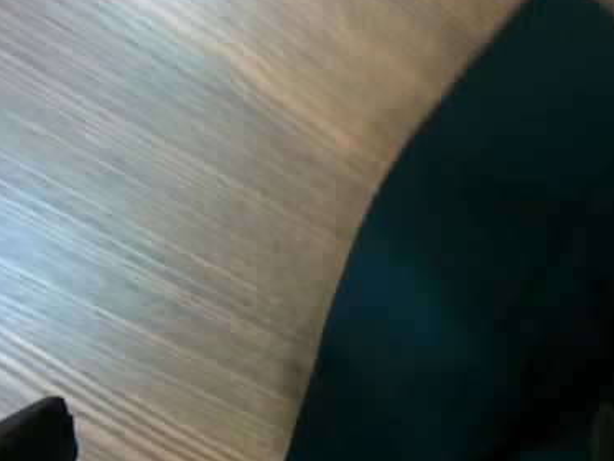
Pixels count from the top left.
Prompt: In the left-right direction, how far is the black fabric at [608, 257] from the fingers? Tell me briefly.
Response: My estimate is 9.6 cm to the right.

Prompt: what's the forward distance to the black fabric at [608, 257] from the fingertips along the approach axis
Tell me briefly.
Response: Approx. 9.3 cm.

